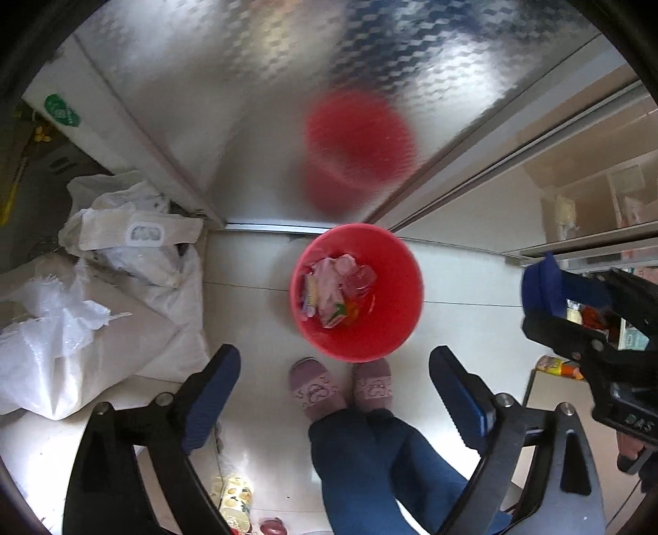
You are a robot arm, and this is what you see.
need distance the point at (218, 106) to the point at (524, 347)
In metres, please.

1.165 m

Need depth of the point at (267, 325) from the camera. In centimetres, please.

61.3 cm

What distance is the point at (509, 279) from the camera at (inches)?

30.2 in

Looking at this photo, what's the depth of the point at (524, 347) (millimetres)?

783 mm

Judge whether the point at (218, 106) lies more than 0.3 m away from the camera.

no

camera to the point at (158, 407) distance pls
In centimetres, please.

6.1 cm

